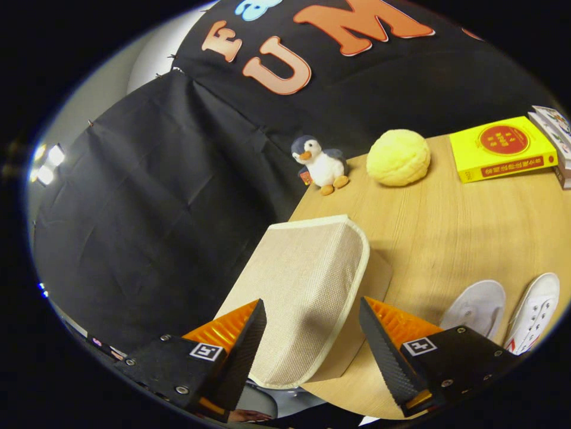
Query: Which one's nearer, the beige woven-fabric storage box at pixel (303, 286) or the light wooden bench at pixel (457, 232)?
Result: beige woven-fabric storage box
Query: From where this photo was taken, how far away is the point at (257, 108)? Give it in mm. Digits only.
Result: 849
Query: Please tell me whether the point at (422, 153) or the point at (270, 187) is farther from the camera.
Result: point at (270, 187)
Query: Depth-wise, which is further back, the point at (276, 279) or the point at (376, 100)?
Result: point at (376, 100)
